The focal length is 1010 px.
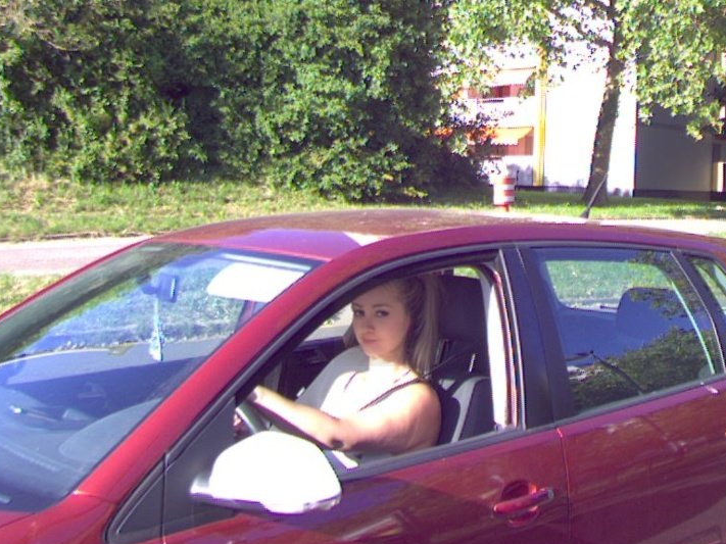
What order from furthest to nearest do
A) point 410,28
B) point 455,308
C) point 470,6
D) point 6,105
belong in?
point 410,28 > point 470,6 > point 6,105 > point 455,308

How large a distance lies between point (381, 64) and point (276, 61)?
2.33m

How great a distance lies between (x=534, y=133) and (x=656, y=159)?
7006mm

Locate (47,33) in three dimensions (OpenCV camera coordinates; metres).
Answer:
(-6.33, -4.63, 20.46)

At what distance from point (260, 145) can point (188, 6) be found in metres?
3.39

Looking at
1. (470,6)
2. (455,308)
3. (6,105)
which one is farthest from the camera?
(470,6)

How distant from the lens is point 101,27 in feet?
70.3

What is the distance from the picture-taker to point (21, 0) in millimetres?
19042

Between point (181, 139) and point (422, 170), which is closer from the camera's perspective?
point (181, 139)

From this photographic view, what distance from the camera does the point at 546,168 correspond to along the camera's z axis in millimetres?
47816

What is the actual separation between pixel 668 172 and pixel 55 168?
3305cm

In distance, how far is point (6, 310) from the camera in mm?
3014

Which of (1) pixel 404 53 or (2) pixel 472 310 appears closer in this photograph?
(2) pixel 472 310

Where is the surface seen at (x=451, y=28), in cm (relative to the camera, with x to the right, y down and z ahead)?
(187, -494, 2093)

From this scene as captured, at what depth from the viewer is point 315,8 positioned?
22.1 metres

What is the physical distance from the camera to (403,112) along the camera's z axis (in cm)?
2342

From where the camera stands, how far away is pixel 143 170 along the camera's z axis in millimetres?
20552

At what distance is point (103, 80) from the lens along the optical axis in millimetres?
20513

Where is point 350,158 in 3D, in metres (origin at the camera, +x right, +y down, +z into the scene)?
(-0.26, -2.37, 21.97)

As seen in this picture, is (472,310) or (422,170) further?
(422,170)

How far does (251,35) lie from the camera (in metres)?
22.1

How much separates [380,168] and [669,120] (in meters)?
27.2

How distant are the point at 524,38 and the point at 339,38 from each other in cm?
412
